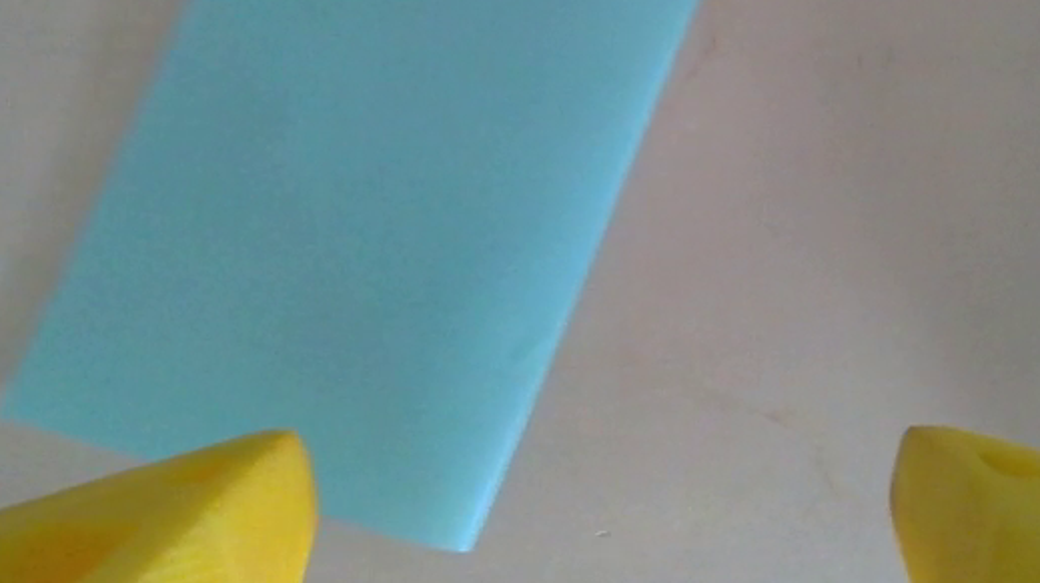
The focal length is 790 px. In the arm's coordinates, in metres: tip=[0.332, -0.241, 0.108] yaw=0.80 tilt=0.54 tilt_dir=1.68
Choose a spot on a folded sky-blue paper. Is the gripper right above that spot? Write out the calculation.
Folded sky-blue paper: at (387, 99)
Where the gripper would land: (458, 317)
Error right in the image ≈ -0.014 m
Error up in the image ≈ 0.049 m
Image right, in the arm's axes = (cos(yaw), sin(yaw)) = (cos(0.80), sin(0.80)) = (0.697, 0.717)
Image up, in the arm's axes = (-sin(yaw), cos(yaw)) = (-0.717, 0.697)
Move = error right · image right + error up · image up = -0.014 · (0.697, 0.717) + 0.049 · (-0.717, 0.697) = (-0.045, 0.024) m
Target = tip + move = (0.332, -0.241) + (-0.045, 0.024) = (0.287, -0.217) m
Length of the move = √((-0.045)² + 0.024²) = 0.051 m
Lined up (within 0.02 m)? 0.051 ≥ 0.02, so no
